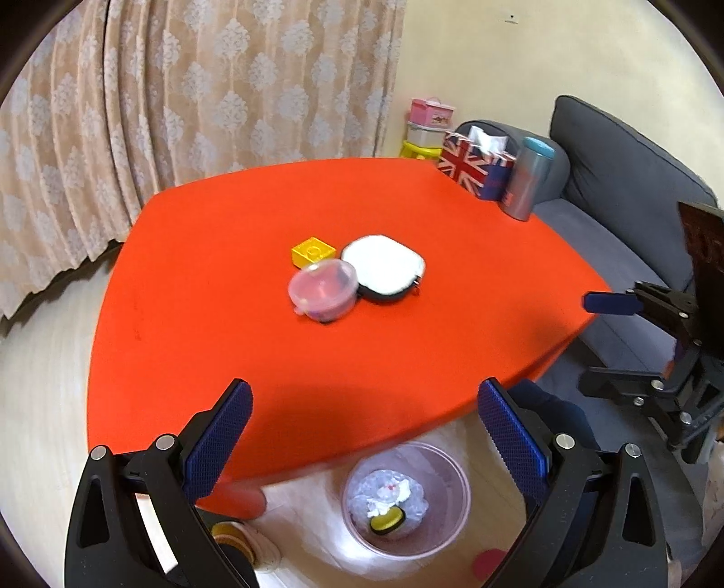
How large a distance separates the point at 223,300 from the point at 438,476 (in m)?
0.479

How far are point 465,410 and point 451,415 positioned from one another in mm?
19

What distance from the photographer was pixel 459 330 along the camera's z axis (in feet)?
0.835

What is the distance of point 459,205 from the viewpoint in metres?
0.451

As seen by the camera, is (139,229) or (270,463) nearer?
(270,463)

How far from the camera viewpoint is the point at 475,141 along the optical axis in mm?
489

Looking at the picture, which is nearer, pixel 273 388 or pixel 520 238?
pixel 273 388

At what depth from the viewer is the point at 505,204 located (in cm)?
45.9

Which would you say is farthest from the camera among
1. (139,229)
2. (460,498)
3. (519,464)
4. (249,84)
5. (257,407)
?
(249,84)

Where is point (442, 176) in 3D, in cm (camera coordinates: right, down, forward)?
(16.9, -28.6, 54.7)

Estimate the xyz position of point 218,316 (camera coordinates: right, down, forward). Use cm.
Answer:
(-13.6, 1.0, 23.2)

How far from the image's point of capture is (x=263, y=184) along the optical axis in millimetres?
425

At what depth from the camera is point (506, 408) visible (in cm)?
8.4

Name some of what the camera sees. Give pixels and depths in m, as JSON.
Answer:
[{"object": "pink translucent trash bin", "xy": [457, 493], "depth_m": 0.388}, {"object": "pinkish lid", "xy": [321, 289], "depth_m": 0.233}, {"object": "red table", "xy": [407, 344], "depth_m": 0.237}, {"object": "yellow block", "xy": [312, 250], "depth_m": 0.281}]

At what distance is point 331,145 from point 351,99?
0.260 metres

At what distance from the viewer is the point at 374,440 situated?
7.00 inches

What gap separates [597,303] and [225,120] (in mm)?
1233

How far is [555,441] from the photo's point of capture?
0.063 meters
